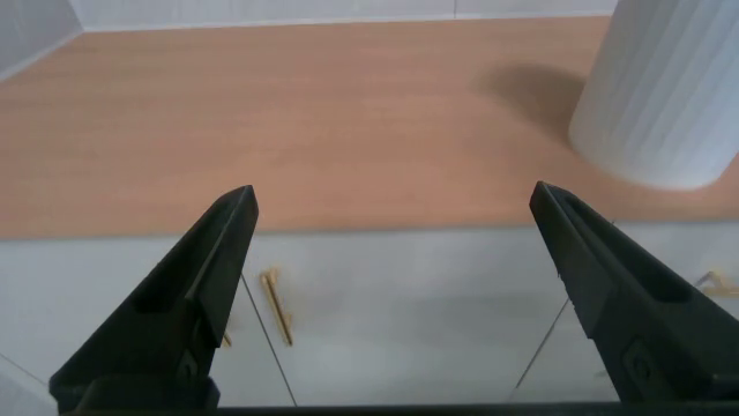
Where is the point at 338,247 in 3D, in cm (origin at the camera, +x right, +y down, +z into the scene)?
(-3.0, 3.6, 39.4)

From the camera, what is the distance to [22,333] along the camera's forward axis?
1.641 feet

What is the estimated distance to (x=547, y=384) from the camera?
0.714 m

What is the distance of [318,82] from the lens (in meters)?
0.585

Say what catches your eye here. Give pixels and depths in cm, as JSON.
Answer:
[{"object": "holder", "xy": [658, 104], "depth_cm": 33.0}]

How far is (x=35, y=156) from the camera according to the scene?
1.433 feet

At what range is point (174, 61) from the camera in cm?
66.0

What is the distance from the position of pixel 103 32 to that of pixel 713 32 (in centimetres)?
99.8

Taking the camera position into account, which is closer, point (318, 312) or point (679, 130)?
point (679, 130)

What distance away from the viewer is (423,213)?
0.359 m

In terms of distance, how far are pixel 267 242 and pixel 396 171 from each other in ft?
0.507

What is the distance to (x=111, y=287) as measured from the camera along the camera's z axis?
1.401 ft

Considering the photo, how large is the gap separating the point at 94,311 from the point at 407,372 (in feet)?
1.547

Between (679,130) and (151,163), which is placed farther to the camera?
(151,163)

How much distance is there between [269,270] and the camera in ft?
1.378

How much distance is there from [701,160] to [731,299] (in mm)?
261

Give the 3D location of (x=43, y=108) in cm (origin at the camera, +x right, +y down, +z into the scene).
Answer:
(-46.1, -15.0, 52.9)

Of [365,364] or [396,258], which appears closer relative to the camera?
[396,258]
